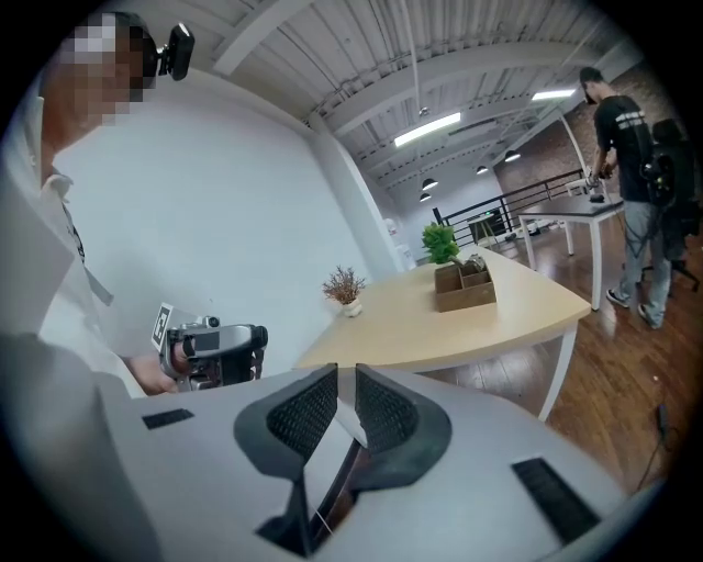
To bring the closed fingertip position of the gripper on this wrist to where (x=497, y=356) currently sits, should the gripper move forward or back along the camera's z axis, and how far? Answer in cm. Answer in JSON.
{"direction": "forward", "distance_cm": 19.1}

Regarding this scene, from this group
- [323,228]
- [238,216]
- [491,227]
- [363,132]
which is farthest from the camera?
[491,227]

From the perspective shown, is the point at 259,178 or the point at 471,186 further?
the point at 471,186

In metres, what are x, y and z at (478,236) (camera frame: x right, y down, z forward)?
(2.749, -0.984, 2.932)

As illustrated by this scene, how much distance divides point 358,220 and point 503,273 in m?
1.50

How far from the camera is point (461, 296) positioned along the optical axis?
1.558 ft

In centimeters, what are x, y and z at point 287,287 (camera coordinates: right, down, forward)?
(-30.6, 2.1, 79.8)

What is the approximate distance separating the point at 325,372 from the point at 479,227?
392.2cm

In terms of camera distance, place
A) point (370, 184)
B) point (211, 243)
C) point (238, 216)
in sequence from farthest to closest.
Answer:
point (370, 184) → point (238, 216) → point (211, 243)

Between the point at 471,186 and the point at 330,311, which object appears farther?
the point at 471,186

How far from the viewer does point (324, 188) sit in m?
1.55

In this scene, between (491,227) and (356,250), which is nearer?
(356,250)

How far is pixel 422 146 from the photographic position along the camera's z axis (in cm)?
335.8

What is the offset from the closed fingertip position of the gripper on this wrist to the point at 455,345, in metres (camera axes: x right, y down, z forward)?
(0.279, 0.106, 0.260)

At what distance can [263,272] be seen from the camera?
0.70 m

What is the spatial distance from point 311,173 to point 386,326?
1.53m

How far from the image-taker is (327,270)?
1.15 meters

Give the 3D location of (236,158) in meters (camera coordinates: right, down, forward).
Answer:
(-0.636, -0.708, 0.704)

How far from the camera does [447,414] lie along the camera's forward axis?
0.158 ft

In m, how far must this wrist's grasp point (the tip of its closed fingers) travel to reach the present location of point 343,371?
0.47

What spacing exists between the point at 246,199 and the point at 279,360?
31.38 inches

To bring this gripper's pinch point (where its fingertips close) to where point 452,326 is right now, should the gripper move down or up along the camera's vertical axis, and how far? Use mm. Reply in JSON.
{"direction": "down", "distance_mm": 77}

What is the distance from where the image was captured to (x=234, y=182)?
26.45 inches

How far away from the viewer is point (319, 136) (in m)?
1.58

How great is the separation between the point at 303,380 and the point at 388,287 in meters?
1.06

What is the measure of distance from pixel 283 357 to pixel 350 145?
11.337 feet

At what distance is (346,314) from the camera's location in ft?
2.92
